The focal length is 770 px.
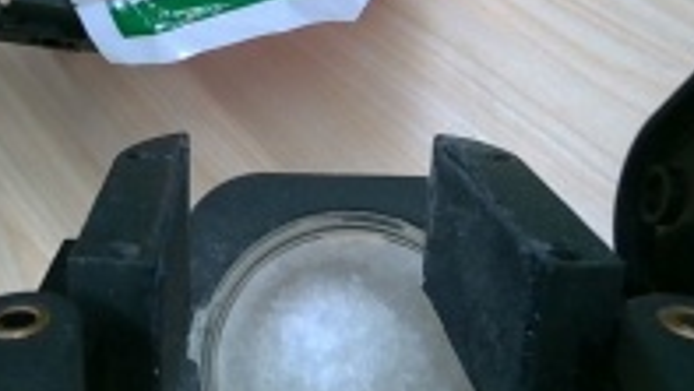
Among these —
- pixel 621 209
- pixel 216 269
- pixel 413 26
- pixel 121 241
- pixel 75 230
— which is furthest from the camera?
pixel 413 26

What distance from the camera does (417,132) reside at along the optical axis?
26.3 cm

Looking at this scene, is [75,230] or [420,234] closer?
[420,234]

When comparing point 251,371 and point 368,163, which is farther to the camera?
point 368,163

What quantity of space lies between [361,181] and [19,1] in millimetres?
107

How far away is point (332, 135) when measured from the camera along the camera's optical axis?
0.869 feet

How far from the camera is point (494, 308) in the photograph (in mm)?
86

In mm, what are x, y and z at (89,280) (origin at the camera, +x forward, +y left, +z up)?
(72, 25, -8)

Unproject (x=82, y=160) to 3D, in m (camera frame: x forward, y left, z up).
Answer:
(0.269, 0.096, 0.013)

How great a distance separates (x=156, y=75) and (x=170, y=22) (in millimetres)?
77

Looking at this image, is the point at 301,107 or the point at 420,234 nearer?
the point at 420,234

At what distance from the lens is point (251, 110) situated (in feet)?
0.892

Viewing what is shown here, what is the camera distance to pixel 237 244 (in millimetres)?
160

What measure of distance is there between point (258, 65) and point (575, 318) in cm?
21.8

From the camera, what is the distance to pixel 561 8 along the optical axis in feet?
0.917

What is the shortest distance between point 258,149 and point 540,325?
195mm

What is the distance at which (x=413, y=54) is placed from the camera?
276 mm

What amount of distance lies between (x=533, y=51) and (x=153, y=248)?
0.728ft

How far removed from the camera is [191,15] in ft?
0.689

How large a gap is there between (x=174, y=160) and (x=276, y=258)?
70 mm

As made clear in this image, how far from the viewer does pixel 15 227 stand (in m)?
0.259

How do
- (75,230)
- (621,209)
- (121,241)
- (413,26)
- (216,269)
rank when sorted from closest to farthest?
(121,241), (621,209), (216,269), (75,230), (413,26)

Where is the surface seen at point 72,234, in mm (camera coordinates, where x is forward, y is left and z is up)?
(256, 95, -14)
